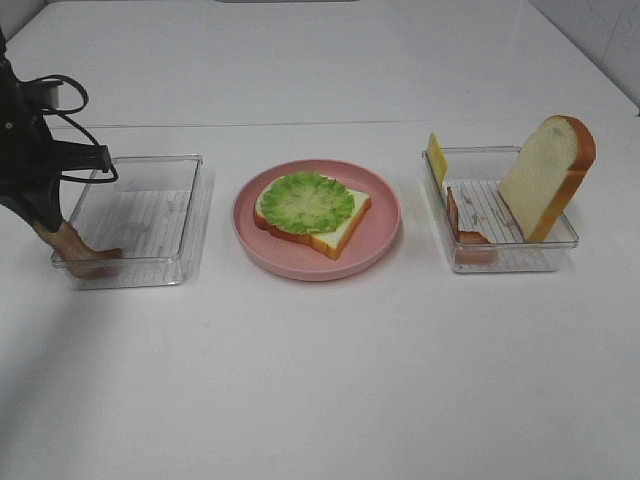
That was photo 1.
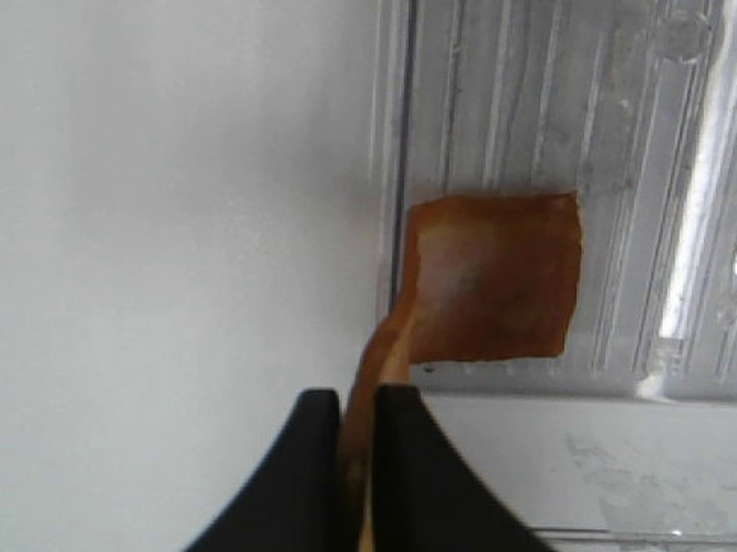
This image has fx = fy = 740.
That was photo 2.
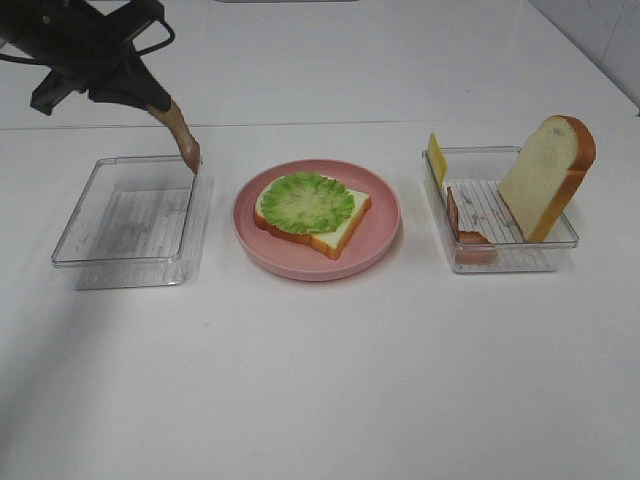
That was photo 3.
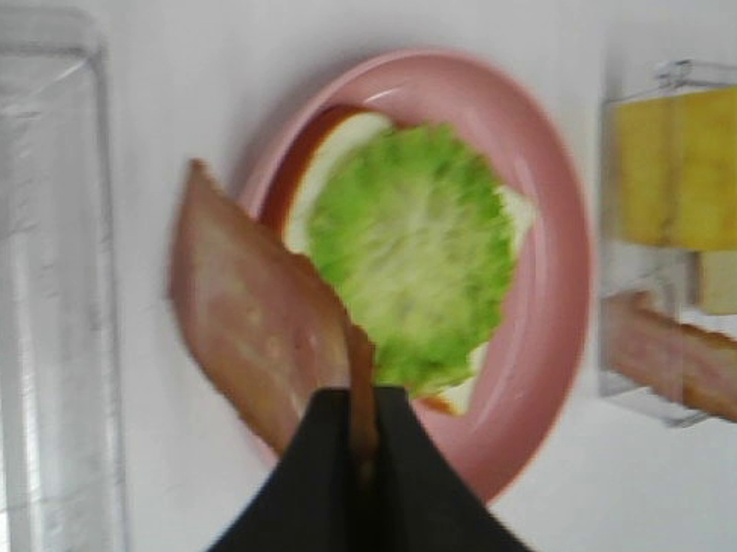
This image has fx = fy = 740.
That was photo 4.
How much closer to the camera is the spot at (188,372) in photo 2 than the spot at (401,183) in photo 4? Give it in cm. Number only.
12.3
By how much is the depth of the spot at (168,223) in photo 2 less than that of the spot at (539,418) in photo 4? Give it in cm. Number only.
20.5
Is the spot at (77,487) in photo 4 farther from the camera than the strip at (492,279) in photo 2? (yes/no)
Yes.
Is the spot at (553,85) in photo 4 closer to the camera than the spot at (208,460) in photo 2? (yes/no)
No.
